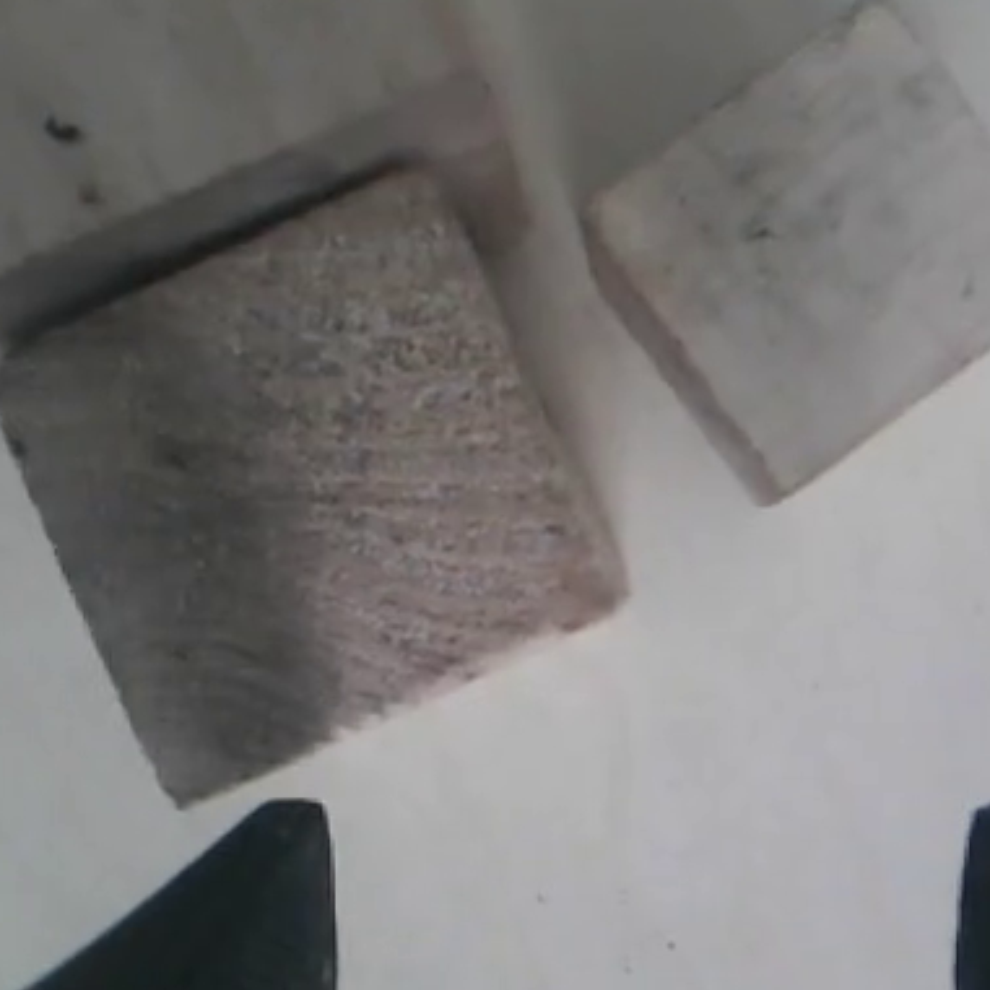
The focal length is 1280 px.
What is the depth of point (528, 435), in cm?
11.8
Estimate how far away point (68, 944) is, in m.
0.17
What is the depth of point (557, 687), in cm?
17.1
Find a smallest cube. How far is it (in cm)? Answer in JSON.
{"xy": [830, 240], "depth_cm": 12.9}
